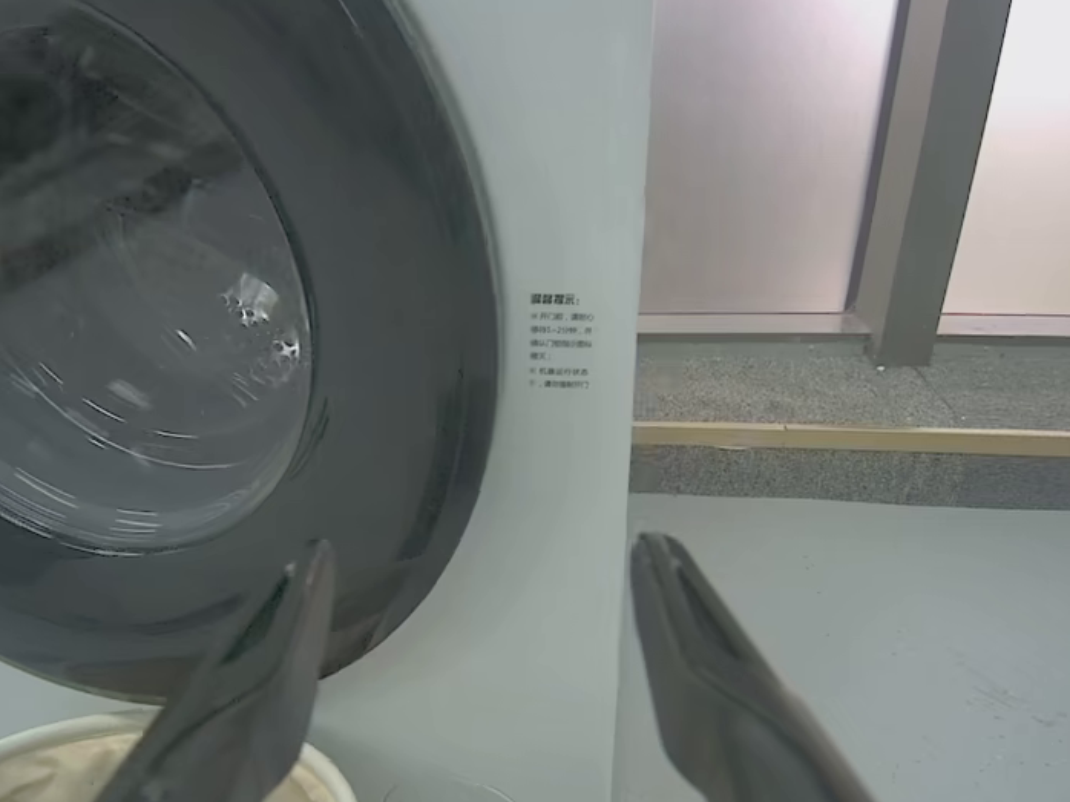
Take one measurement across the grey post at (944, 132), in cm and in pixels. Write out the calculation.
True span ≈ 15.0 cm
Edges: (880, 120), (981, 139)
Span in the image = sqrt((981 - 880)^2 + (139 - 120)^2) = 103 px
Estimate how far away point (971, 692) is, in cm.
72.8
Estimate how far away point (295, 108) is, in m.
0.303
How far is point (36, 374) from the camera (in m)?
0.476
